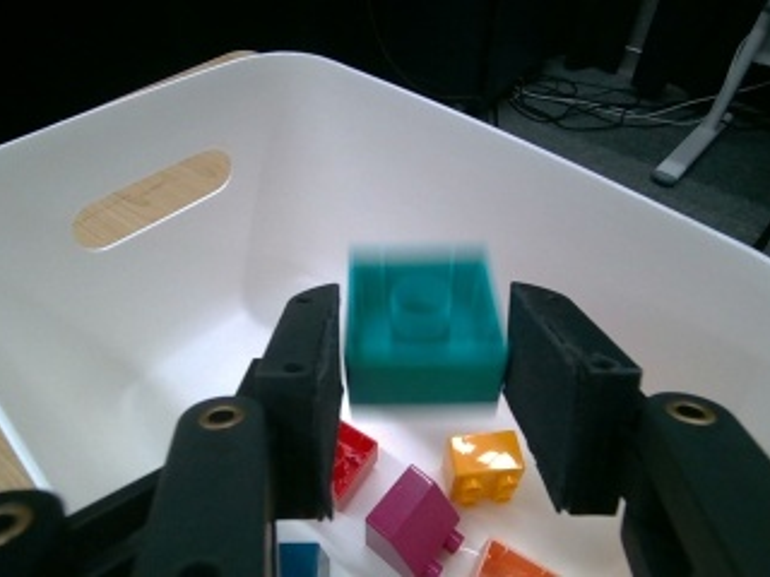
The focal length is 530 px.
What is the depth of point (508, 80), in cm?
175.1
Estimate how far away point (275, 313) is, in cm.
32.6
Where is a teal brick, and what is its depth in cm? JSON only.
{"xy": [427, 330], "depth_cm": 9.2}
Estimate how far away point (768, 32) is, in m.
1.474
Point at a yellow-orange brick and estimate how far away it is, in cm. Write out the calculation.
Location: (484, 462)
Endpoints: (446, 472), (522, 465)
Span in the image = sqrt((522 - 446)^2 + (472 - 465)^2) = 76 px
Actual span ≈ 3.3 cm
Distance from the camera = focal length * actual span / span in the image = 530 * 3.3 / 76 = 23.0 cm
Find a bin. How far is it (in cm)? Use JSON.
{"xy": [150, 109], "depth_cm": 22.7}
